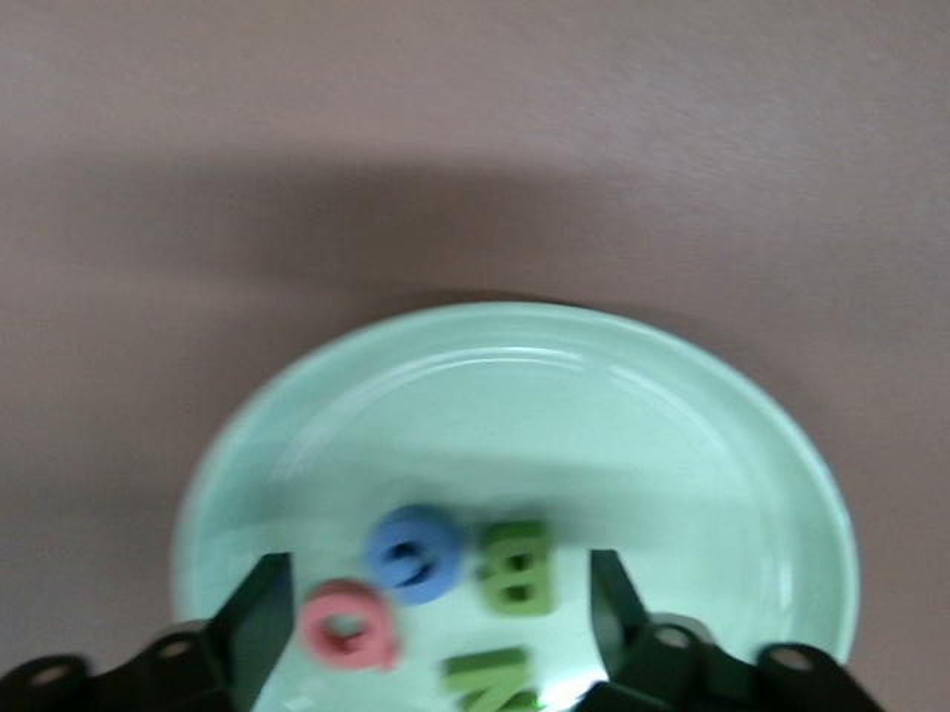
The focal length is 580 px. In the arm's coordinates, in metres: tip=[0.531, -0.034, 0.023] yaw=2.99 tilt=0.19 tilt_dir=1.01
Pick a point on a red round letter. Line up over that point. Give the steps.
Red round letter: at (352, 625)
Spot straight below the gripper: (447, 534)
Gap right in the picture ≈ -0.035 m
Gap up in the picture ≈ -0.041 m
Picture right, in the arm's axes = (cos(yaw), sin(yaw)) = (cos(2.99), sin(2.99)) = (-0.989, 0.151)
Picture up, in the arm's axes = (-sin(yaw), cos(yaw)) = (-0.151, -0.989)
Move = gap right × picture right + gap up × picture up = -0.035 × (-0.989, 0.151) + (-0.041) × (-0.151, -0.989) = (0.041, 0.035) m
New position = tip + move = (0.531, -0.034) + (0.041, 0.035) = (0.572, 0.001) m
Length of the move = √(0.041² + 0.035²) = 0.054 m
Lined up before the move (within 0.02 m)? 0.054 ≥ 0.02, so no
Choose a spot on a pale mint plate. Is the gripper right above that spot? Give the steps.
Pale mint plate: at (699, 430)
Spot straight below the gripper: (447, 534)
Gap right in the picture ≈ 0.074 m
Gap up in the picture ≈ 0.036 m
Picture right, in the arm's axes = (cos(yaw), sin(yaw)) = (cos(2.99), sin(2.99)) = (-0.989, 0.151)
Picture up, in the arm's axes = (-sin(yaw), cos(yaw)) = (-0.151, -0.989)
Move = gap right × picture right + gap up × picture up = 0.074 × (-0.989, 0.151) + 0.036 × (-0.151, -0.989) = (-0.079, -0.024) m
New position = tip + move = (0.531, -0.034) + (-0.079, -0.024) = (0.452, -0.058) m
Length of the move = √((-0.079)² + (-0.024)²) = 0.083 m
Lined up (within 0.02 m)? 0.083 ≥ 0.02, so no
